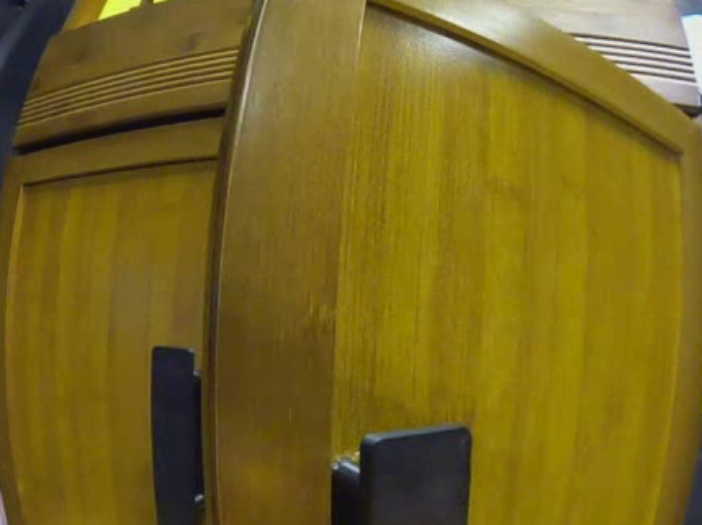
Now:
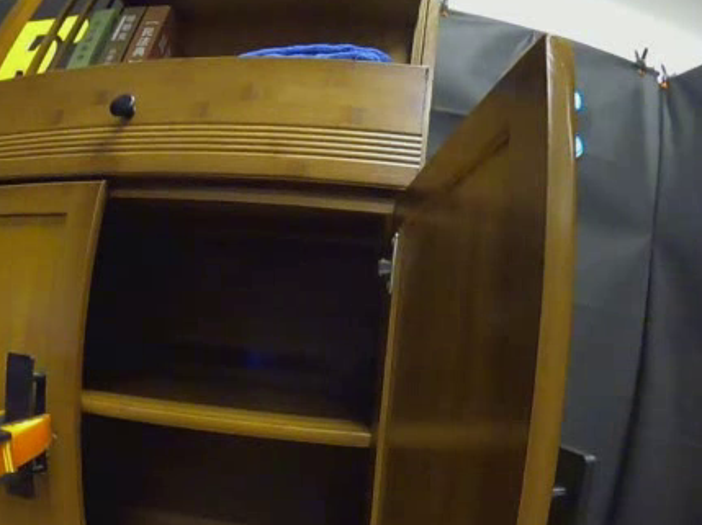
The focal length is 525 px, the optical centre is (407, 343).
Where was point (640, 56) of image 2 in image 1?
out of view
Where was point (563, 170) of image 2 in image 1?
moved
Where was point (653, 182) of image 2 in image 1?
out of view
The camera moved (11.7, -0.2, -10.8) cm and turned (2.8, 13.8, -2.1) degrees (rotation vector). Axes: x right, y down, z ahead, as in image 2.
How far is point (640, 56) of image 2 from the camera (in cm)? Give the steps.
In image 1: out of view, so can't triangulate
Estimated depth ≈ 116.6 cm
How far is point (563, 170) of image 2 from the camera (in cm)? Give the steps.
In image 1: it moved, so can't triangulate
Estimated depth ≈ 14.8 cm
